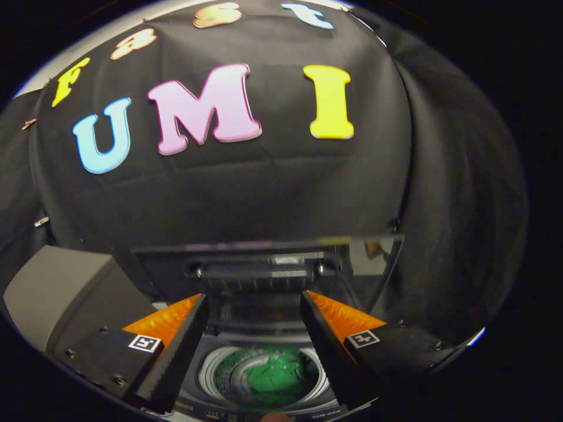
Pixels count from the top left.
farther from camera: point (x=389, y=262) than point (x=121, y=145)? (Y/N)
N
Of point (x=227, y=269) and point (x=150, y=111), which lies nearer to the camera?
That's point (x=227, y=269).
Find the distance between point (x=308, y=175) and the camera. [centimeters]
It's roughly 68.7 cm from the lens.
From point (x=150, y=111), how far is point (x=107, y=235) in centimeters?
Approximately 74.6 cm.
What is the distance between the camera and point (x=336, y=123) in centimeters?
Its depth is about 60.3 cm.
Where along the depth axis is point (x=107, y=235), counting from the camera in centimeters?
I'd estimate 65.1 cm.
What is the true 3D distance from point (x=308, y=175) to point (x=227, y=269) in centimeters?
That's roughly 54.4 cm.
